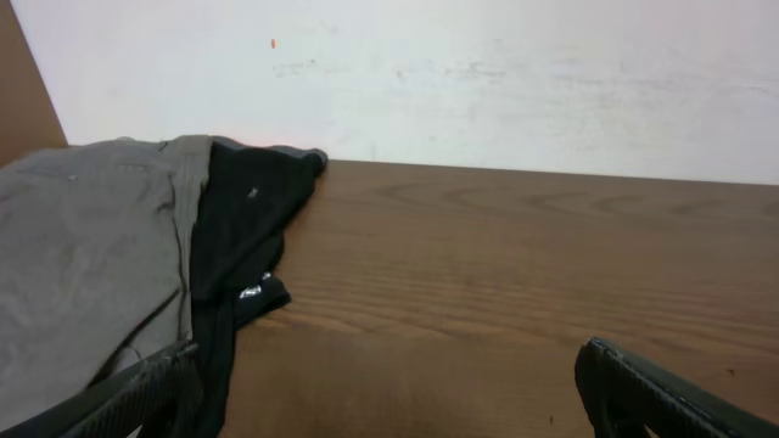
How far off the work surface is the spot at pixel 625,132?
2.8 inches

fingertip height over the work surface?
6.6 inches

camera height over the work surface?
9.7 inches

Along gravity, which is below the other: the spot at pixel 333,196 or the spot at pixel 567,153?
The spot at pixel 333,196

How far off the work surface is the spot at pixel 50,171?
2.3 inches

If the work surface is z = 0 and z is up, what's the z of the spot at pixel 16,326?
1.0 inches

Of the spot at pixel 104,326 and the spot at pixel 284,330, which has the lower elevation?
The spot at pixel 284,330

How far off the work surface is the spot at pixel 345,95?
3.9 inches

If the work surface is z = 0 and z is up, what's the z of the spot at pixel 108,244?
1.6 inches

